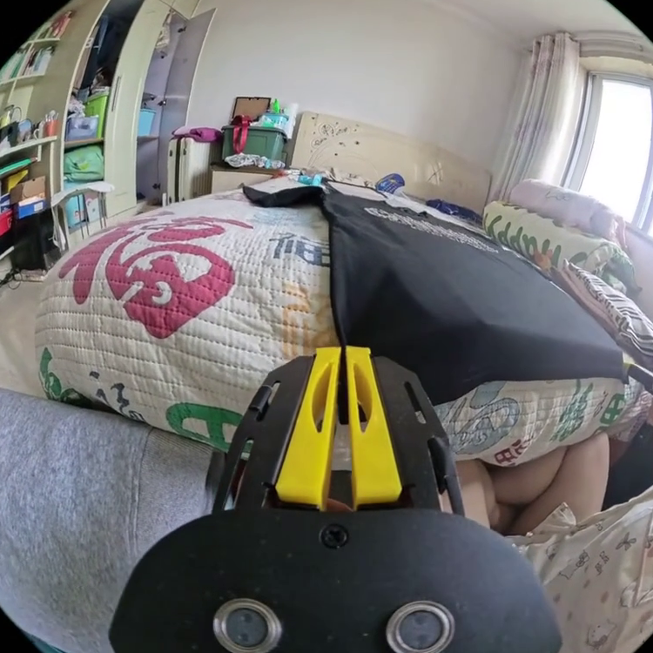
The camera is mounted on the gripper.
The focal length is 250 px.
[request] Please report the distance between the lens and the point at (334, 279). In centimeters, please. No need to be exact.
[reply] 41 cm
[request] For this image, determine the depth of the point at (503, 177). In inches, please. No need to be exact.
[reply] 121 in
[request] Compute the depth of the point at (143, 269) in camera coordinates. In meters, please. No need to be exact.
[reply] 0.32 m
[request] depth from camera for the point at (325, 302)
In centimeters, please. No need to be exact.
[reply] 39 cm
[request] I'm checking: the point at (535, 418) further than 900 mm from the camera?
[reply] No
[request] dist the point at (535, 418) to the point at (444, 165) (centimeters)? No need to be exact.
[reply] 465 cm
